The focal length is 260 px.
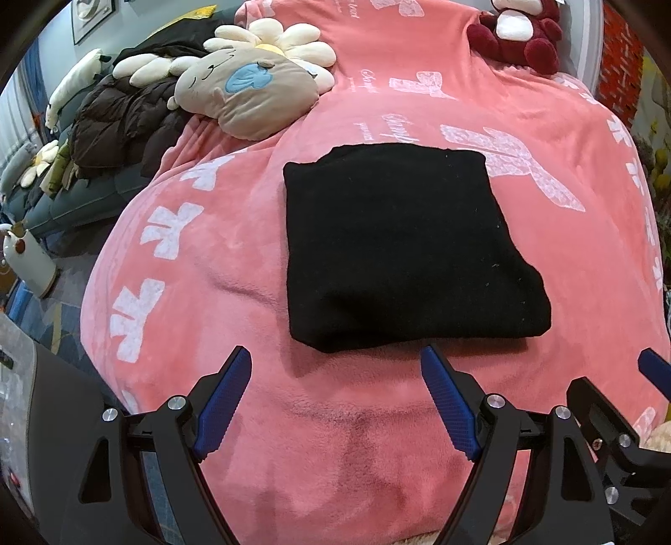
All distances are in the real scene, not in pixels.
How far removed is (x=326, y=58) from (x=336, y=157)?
83.2cm

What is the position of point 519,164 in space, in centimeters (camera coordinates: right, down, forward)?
(30.8, -19.7, 32.6)

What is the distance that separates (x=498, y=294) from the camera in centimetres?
16.6

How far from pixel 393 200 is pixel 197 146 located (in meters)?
0.612

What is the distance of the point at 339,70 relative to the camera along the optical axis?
0.781 metres

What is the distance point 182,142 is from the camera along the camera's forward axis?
0.528 metres

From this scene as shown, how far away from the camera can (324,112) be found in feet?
1.696

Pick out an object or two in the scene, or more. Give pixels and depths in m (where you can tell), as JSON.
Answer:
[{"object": "red plush bear", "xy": [520, 33]}, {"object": "pink blanket", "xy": [235, 268], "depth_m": 0.264}, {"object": "beige plush pillow", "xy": [248, 97], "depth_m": 0.467}, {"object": "black garment", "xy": [402, 247], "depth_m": 0.181}, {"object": "flower cushion", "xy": [285, 37]}, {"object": "dark puffer jacket", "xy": [122, 122]}]

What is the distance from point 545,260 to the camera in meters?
0.209

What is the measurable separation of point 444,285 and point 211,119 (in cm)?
71.7

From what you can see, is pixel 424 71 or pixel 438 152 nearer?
pixel 438 152

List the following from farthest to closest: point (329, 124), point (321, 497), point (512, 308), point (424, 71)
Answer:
point (424, 71) > point (329, 124) > point (512, 308) > point (321, 497)

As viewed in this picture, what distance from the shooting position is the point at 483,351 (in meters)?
0.175

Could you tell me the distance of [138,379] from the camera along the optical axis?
0.658ft

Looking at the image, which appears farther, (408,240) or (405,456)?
(408,240)

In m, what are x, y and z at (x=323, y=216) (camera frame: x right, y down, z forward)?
(-0.011, -0.054, 0.211)

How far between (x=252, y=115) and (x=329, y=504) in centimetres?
67.0

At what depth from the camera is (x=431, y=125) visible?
40.2 centimetres
